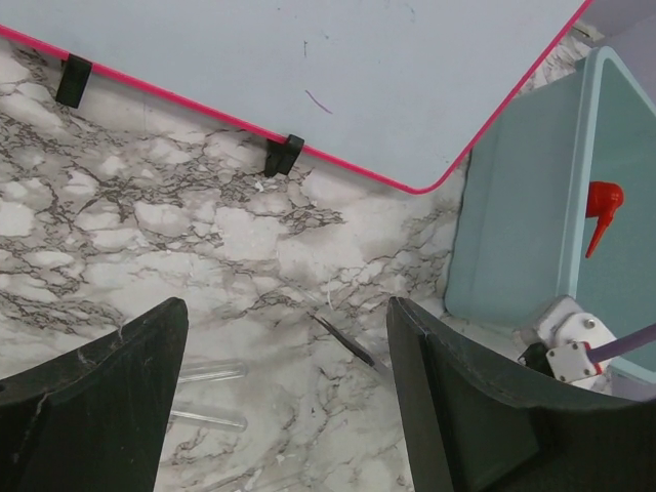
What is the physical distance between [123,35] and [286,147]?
0.424ft

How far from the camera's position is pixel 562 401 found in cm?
6.4

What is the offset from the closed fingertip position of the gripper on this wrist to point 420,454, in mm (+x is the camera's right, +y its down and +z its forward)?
(36, 31, -38)

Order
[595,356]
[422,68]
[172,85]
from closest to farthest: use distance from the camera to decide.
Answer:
1. [595,356]
2. [172,85]
3. [422,68]

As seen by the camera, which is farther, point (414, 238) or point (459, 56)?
point (414, 238)

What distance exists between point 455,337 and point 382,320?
0.331m

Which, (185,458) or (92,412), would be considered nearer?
(92,412)

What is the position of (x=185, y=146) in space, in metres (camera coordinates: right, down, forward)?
(-0.106, -0.074, 0.325)

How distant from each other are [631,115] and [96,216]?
54.5 centimetres

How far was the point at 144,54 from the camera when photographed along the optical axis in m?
0.270

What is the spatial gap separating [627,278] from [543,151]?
0.205 metres

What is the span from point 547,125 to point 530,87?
214mm

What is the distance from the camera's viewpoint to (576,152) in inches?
15.55

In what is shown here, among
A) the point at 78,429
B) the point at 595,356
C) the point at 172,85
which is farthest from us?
the point at 172,85

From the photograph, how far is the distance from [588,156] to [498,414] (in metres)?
0.394

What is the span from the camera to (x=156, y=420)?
0.114m

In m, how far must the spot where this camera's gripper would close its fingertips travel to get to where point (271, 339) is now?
0.221

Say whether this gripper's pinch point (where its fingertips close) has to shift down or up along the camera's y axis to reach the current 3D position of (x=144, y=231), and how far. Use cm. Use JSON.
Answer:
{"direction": "up", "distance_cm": 3.1}

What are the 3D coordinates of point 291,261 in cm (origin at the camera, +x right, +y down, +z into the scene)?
(-3.1, 1.3, 37.6)

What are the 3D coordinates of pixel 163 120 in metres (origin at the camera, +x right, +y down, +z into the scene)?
(-0.119, -0.091, 0.316)

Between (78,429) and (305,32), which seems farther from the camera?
(305,32)

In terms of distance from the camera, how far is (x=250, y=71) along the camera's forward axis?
11.73 inches

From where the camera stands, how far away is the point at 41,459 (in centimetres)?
6.3

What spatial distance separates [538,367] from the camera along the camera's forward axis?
0.256 meters

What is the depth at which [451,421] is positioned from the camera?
88mm

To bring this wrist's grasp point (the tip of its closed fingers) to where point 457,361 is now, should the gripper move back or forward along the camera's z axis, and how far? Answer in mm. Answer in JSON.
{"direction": "back", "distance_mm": 57}

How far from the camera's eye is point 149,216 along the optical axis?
0.307 meters
